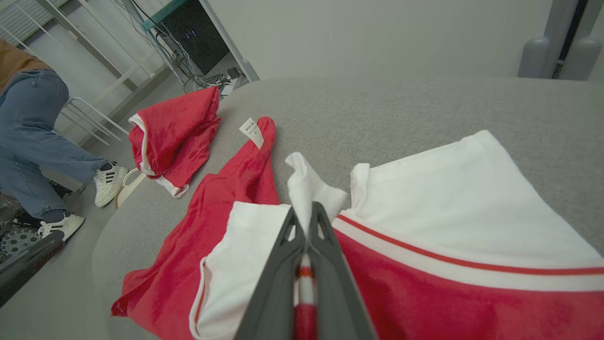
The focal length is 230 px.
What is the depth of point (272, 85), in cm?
47.0
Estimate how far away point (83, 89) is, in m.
1.912
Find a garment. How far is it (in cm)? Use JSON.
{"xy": [172, 132], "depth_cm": 33.6}
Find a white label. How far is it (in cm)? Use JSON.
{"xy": [250, 129], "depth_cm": 28.9}
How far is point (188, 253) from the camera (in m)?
0.243
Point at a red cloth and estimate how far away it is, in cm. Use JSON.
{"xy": [160, 286], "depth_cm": 22.1}
